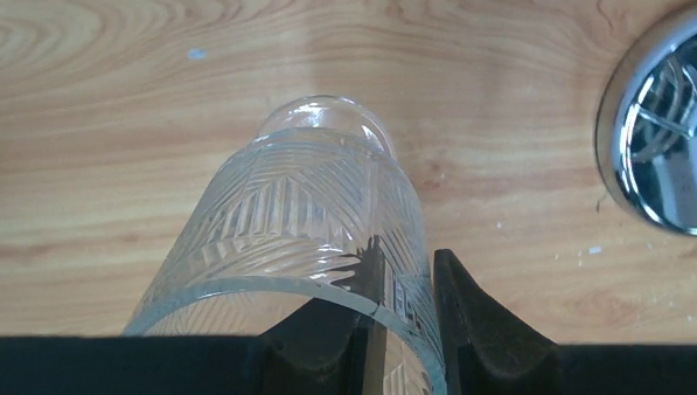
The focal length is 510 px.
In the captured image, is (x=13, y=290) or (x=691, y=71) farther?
(x=13, y=290)

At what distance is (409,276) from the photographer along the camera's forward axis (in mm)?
109

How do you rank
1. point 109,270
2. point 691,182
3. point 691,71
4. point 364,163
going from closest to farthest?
point 364,163 < point 691,71 < point 691,182 < point 109,270

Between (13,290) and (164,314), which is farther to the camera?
(13,290)

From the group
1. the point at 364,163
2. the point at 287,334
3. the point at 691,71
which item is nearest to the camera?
the point at 287,334

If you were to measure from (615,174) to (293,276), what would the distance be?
0.25 metres

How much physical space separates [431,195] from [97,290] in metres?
0.22

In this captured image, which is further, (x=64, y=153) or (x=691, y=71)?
(x=64, y=153)

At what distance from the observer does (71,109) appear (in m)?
0.30

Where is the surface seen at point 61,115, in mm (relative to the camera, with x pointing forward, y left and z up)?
(298, 157, 46)

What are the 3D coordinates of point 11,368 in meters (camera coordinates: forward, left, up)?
(0.035, 0.022, -0.011)

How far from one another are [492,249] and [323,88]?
0.485ft

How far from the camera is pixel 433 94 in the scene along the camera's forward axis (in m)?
0.28

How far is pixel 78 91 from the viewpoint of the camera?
0.960 feet

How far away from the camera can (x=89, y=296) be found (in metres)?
0.34

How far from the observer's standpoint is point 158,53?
11.12 inches

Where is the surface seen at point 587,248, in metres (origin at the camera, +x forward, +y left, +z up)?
(0.320, -0.160, -0.034)

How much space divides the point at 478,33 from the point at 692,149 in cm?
14.3

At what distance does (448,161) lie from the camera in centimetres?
30.0

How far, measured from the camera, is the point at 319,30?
27.4 cm

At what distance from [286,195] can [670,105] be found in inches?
9.69

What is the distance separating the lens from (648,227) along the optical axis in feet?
1.02

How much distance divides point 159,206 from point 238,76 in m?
0.10
